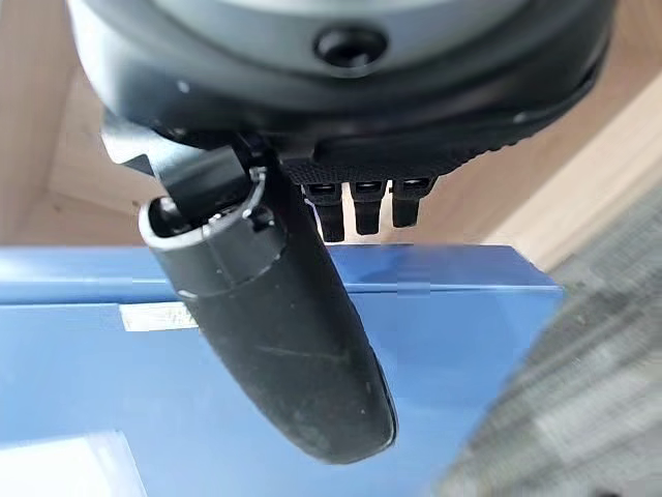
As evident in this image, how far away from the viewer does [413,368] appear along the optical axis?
13.0 centimetres

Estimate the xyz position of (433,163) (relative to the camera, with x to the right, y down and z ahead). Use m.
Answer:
(0.023, -0.021, 0.070)

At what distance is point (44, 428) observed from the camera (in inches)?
4.44

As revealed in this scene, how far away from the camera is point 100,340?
0.097 metres

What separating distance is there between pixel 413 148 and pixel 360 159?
11 mm

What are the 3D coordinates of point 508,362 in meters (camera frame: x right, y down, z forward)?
(0.079, 0.046, 0.137)

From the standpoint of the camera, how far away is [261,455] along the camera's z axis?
14.2 cm

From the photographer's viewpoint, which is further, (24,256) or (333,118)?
(24,256)

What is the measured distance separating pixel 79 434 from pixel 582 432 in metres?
0.684

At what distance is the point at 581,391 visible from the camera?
1.733ft

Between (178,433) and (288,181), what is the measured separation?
118 millimetres

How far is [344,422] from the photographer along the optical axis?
78 mm

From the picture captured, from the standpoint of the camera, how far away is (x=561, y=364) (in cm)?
56.0

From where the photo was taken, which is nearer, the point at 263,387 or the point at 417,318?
the point at 263,387

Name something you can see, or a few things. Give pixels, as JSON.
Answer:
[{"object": "folder", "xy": [445, 322]}]

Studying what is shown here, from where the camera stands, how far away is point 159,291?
0.093 metres

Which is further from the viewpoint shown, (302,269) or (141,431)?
(141,431)
